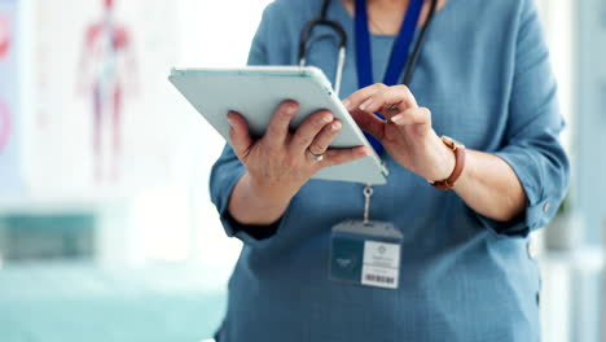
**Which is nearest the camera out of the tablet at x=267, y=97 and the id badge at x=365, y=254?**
tablet

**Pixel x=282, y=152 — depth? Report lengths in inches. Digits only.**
47.1

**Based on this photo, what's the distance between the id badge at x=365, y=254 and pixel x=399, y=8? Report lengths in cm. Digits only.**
35.4

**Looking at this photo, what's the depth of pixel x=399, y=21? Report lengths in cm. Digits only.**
141.5

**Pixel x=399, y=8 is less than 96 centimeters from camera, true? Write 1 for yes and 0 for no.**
0

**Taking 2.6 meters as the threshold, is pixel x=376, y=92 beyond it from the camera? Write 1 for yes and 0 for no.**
0

